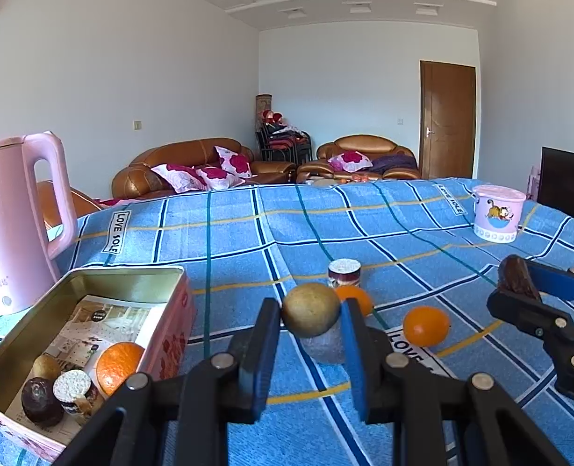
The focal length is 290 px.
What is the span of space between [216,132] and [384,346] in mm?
3844

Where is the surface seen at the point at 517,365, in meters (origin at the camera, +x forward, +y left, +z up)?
(0.156, -0.184, -0.109)

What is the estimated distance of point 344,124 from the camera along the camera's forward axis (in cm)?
410.0

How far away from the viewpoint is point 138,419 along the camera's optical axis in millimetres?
54

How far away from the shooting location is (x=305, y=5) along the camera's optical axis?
3.065 meters

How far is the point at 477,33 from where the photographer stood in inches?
112.29

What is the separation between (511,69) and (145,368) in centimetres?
403.1

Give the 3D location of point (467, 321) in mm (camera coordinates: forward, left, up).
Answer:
(221, -168, -84)

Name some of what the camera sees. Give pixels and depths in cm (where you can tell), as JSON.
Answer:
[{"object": "small jar", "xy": [345, 272], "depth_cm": 27.9}, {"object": "pink kettle", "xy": [14, 218]}, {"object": "yellow-green round fruit", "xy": [311, 310], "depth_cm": 11.5}, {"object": "small green-brown fruit", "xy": [46, 367]}, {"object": "pink cartoon cup", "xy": [498, 213], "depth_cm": 37.4}, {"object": "pink tin box", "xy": [84, 284], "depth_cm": 26.2}]

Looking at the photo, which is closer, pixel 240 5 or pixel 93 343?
pixel 93 343

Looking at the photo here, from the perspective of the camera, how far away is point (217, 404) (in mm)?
63

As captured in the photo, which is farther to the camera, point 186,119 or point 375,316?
point 186,119

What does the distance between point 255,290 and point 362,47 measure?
4.566 metres

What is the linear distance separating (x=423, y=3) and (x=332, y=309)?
14.017 feet

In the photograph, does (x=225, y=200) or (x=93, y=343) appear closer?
(x=93, y=343)

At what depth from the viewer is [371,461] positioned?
11.6 centimetres

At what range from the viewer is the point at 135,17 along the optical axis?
1954 millimetres

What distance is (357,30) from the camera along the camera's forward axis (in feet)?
11.598
